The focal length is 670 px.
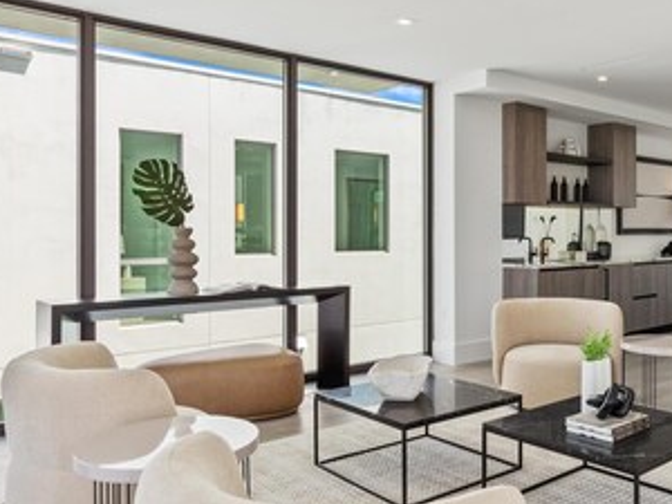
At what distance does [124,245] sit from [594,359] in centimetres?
341

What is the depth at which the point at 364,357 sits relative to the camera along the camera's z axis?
6279 mm

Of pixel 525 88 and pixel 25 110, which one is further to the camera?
pixel 525 88

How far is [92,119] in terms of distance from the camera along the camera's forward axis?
16.0 ft

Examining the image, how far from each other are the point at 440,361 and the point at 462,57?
9.40 ft

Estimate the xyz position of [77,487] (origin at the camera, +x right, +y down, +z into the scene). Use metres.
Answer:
(-0.96, 0.90, 2.78)

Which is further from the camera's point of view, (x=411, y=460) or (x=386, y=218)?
(x=386, y=218)

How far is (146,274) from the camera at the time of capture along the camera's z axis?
16.8 ft

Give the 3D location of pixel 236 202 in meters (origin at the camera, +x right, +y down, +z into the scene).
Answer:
(-0.74, -0.39, 5.54)

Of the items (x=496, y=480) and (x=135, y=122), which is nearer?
(x=496, y=480)

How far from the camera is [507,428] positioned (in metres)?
2.87

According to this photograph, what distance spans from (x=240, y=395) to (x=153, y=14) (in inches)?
104

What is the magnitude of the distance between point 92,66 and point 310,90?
174cm

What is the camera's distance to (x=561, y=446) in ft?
8.48

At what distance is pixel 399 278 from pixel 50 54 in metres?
3.37

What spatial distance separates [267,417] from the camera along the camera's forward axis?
469 centimetres

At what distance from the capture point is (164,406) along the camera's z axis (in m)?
2.90

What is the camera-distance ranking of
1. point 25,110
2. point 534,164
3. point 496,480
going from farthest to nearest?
point 534,164 → point 25,110 → point 496,480

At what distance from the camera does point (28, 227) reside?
478 centimetres

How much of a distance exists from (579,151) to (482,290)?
244 centimetres

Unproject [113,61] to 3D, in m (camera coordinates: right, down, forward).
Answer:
(-1.50, -1.33, 5.03)

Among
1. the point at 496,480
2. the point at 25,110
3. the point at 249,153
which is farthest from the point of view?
the point at 249,153

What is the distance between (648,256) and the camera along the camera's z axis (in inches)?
338
